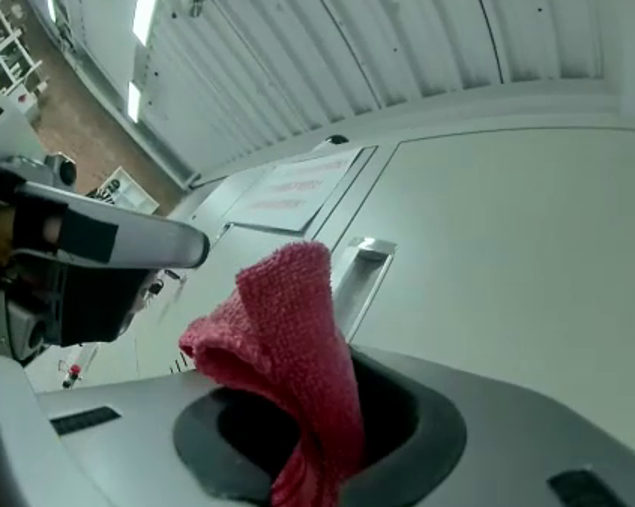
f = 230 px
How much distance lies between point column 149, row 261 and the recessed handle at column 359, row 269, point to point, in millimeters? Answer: Somewhere around 132 millimeters.
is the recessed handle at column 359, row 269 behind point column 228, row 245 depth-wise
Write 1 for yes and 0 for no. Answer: 0
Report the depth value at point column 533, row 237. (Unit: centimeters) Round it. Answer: The camera is 10 centimeters from point column 533, row 237.
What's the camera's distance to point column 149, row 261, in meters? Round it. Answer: About 0.10 meters from the camera.
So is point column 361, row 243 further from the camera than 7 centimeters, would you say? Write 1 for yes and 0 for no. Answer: 1
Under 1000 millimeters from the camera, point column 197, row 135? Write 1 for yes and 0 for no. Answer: 0
